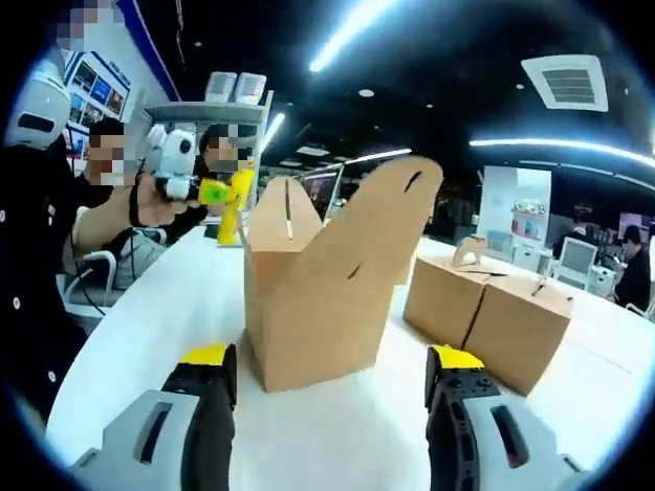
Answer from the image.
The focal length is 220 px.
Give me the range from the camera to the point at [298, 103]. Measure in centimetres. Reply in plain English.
The depth of the point at [298, 103] is 329 centimeters.
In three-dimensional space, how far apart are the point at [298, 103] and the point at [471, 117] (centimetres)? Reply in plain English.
The Euclidean distance from the point at [298, 103] to the point at [471, 117] measures 289 centimeters.
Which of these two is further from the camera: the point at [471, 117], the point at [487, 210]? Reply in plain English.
Of the two, the point at [471, 117] and the point at [487, 210], the farther is the point at [487, 210].
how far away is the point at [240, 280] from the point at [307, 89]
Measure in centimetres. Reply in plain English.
Straight-line distance, the point at [307, 89] to the point at [240, 280]: 348 centimeters.
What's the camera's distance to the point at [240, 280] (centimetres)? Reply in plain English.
In this image, the depth of the point at [240, 280] is roughly 33 centimeters.
